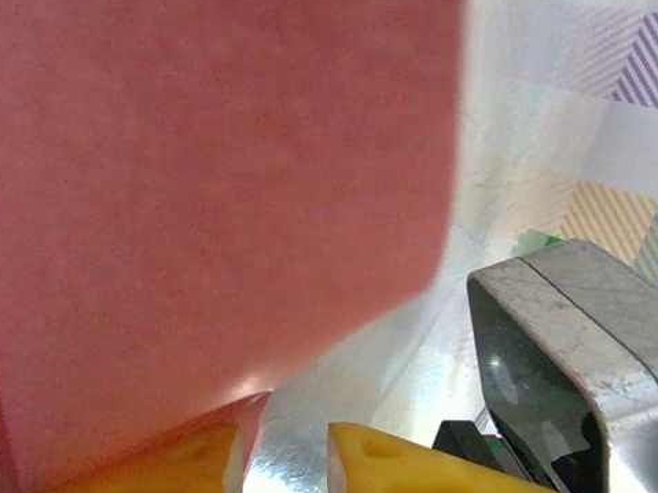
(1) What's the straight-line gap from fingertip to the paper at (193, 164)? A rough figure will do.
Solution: Straight-line range from the fingertips to the paper at (193, 164): 5 cm.
